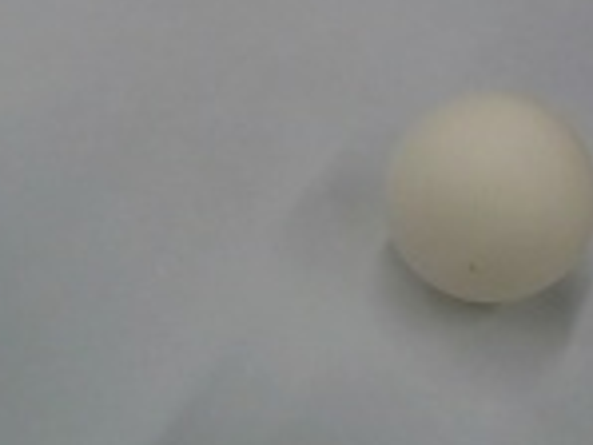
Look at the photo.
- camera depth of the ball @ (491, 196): 153 millimeters
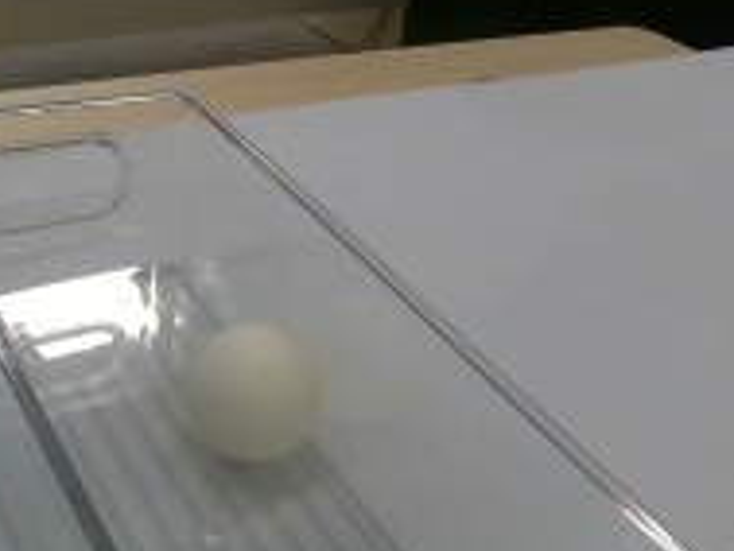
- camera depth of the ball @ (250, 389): 229 millimeters
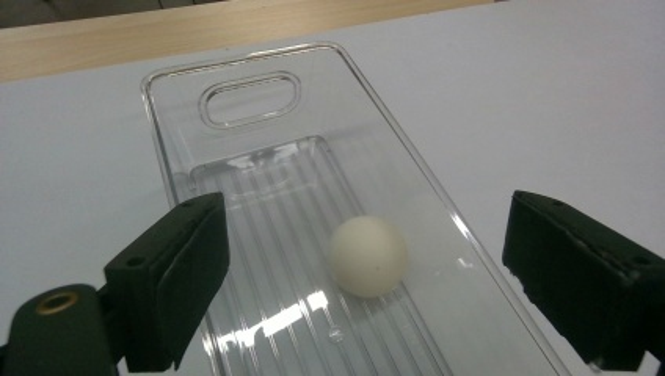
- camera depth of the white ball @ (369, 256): 156 millimeters
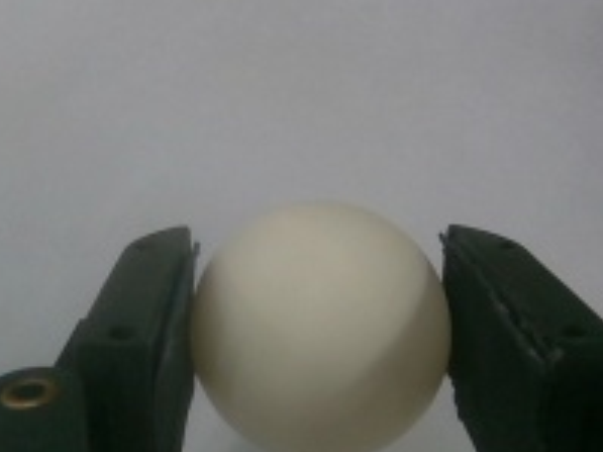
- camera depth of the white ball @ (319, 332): 77 millimeters
